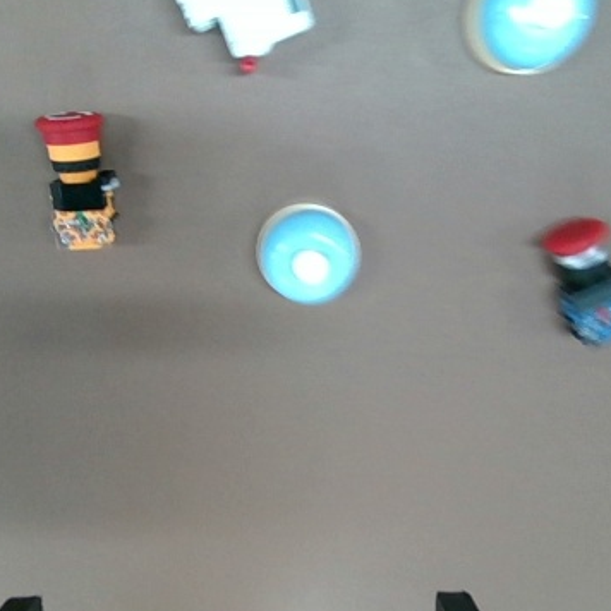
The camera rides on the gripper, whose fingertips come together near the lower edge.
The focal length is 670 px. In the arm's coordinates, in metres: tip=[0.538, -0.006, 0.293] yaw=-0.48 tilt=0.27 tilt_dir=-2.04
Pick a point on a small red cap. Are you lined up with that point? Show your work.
Small red cap: pixel (572, 237)
Spot straight below the gripper: (259, 284)
Offset right in the picture ≈ 0.196 m
Offset up in the picture ≈ 0.032 m
Picture right, in the arm's axes = (cos(yaw), sin(yaw)) = (cos(-0.48), sin(-0.48)) = (0.887, -0.462)
Picture up, in the arm's axes = (-sin(yaw), cos(yaw)) = (0.462, 0.887)
Move = offset right × picture right + offset up × picture up = 0.196 × (0.887, -0.462) + 0.032 × (0.462, 0.887) = (0.189, -0.062) m
New position = tip + move = (0.538, -0.006) + (0.189, -0.062) = (0.727, -0.068) m
Length of the move = √(0.189² + (-0.062)²) = 0.199 m
Lined up (within 0.02 m)? 0.199 ≥ 0.02, so no
